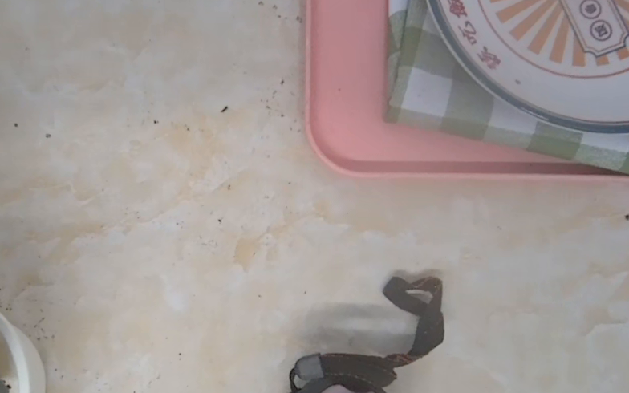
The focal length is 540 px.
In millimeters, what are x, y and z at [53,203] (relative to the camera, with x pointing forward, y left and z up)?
(323, 168, -3)

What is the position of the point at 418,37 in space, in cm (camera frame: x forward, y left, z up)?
(36.0, -5.6, 8.5)

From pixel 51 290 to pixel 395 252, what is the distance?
0.705 feet

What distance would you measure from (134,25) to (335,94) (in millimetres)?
139

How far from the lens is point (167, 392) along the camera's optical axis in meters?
0.307

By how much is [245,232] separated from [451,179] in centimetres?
12.9

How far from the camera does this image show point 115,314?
1.027 ft

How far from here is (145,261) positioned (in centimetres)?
32.4

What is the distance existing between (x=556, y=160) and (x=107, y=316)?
28.5cm

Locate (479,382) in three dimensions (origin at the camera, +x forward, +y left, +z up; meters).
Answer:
(0.338, -0.093, -0.104)

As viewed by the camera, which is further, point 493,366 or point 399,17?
point 399,17

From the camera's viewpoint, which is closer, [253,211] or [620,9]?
[253,211]

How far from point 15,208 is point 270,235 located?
165mm

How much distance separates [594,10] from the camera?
366 millimetres

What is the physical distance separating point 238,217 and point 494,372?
0.571 ft

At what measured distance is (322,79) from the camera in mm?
366

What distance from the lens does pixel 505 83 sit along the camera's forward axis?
0.346 metres

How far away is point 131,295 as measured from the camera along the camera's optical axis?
1.042 ft

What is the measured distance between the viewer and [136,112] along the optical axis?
0.346 m

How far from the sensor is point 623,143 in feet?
1.136
